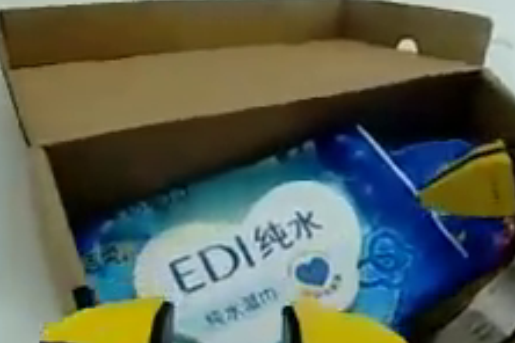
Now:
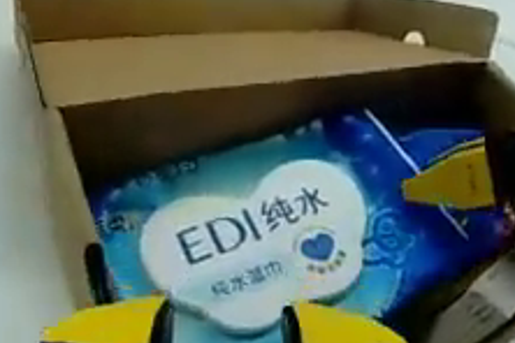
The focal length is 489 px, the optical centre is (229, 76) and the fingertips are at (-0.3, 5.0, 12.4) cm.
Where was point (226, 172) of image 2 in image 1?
[218, 198]
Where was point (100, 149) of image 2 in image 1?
[89, 181]
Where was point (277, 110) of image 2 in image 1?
[269, 131]
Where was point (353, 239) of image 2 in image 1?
[349, 261]
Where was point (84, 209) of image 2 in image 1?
[70, 248]
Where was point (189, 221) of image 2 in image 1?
[181, 250]
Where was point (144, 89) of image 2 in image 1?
[130, 119]
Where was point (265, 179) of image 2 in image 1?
[258, 204]
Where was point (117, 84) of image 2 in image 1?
[103, 112]
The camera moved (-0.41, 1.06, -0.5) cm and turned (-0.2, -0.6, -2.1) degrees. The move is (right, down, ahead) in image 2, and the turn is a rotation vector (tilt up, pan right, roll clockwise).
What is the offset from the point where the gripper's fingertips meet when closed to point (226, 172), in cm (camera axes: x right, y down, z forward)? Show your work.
Match in image 1: (218, 198)
Lens distortion: small
Corrected for the turn = (218, 198) rotated by (0.2, 0.6, 2.1) degrees = (219, 196)
Shift in y = 196 - 172 = 24 px
Pixels from centre = 196 - 76 = 120 px
Depth = (focal length · move down - pixels from centre · move ahead) / shift = (489 · 1.06 - 120 · (-0.5)) / 24 = (518.34 - (-60)) / 24 = 578.34 / 24 = 24.1 cm
Right of the camera = (x - centre x) · depth / focal length = (226 - 229) · 24.1 / 489 = -0.1 cm
Down from the camera = (y - centre y) · depth / focal length = (172 - 76) · 24.1 / 489 = 4.7 cm
Offset = (right, down, depth) - fingertips = (-0.1, 4.7, 24.1) - (-0.3, 5.0, 12.4) = (0.2, -0.3, 11.7) cm
Would closing now pinch that exact spot? no
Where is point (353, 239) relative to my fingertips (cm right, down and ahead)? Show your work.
Match in image 1: (349, 261)
Lens distortion: too large to triangulate
Estimated depth ≈ 21.7 cm
Right of the camera ≈ 5.9 cm
Down from the camera ≈ 7.7 cm
Offset = (right, down, depth) - fingertips = (5.9, 7.7, 21.7) - (-0.3, 5.0, 12.4) = (6.2, 2.7, 9.3) cm
Would closing now pinch that exact spot? no
